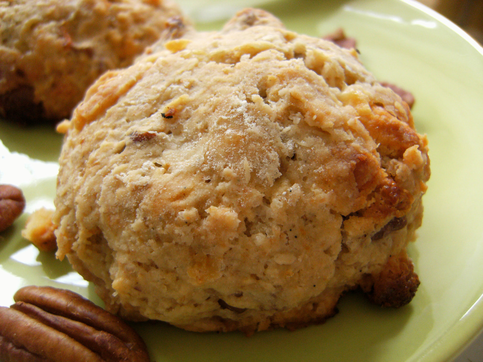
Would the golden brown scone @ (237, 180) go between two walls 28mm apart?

no

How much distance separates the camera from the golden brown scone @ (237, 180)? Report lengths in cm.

Maybe 11.2cm.

